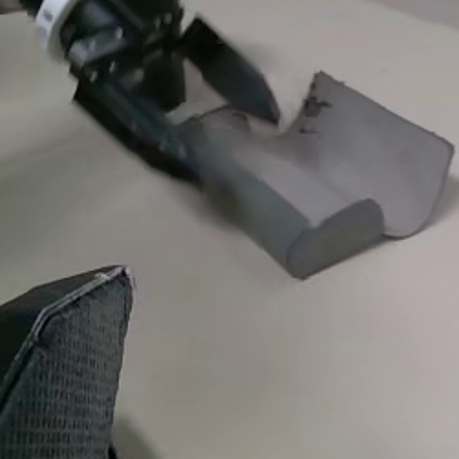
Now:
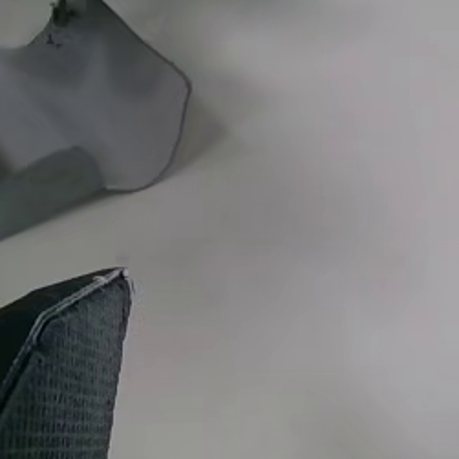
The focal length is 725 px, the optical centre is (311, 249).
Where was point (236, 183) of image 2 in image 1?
[174, 337]
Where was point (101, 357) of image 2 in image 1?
on the gripper
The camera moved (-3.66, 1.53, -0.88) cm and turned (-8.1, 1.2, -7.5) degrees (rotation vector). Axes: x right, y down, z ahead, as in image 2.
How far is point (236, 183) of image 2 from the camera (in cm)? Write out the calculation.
Match in image 1: (174, 337)
Lens distortion: small
Corrected for the turn = (174, 337) rotated by (8.1, -1.2, 7.5) degrees = (155, 215)
Disparity in x = 155 − 236 = -81 px
Pixels from centre = 155 − 311 = -156 px
Depth = (focal length × move right − pixels from centre × move ahead) ÷ disparity = (725 × (-3.66) − (-156) × (-0.88)) ÷ (-81) = (-2653.5 − 137.28) ÷ (-81) = -2790.78 ÷ (-81) = 34.5 cm
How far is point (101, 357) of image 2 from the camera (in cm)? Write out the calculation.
Match in image 1: it moves with the camera, so can't triangulate
Depth ≈ 8.8 cm
